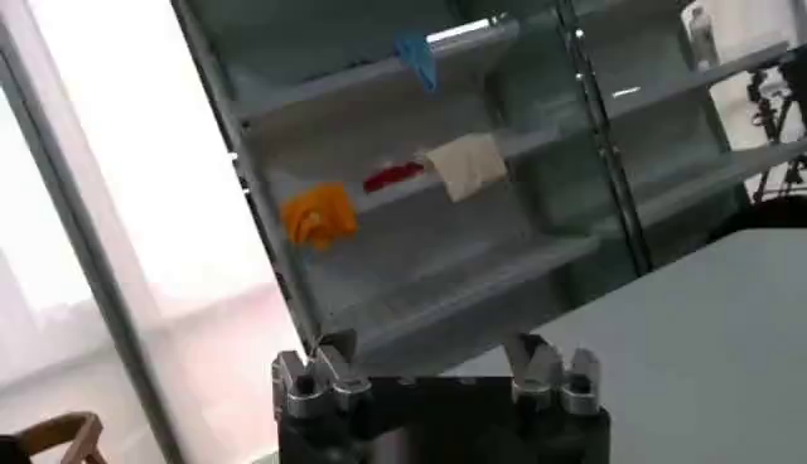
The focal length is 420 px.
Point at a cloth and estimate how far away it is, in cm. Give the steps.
Pixel: (318, 214)
Opposite edges: (289, 234), (349, 204)
Size in pixels = √((349 - 289)² + (234 - 204)²) = 67 px
Physical size ≈ 17.4 cm
Depth = focal length · physical size / size in pixels = 420 · 17.4 / 67 = 109.1 cm
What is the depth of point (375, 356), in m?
1.471
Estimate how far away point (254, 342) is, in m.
1.634
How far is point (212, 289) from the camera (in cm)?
160.5
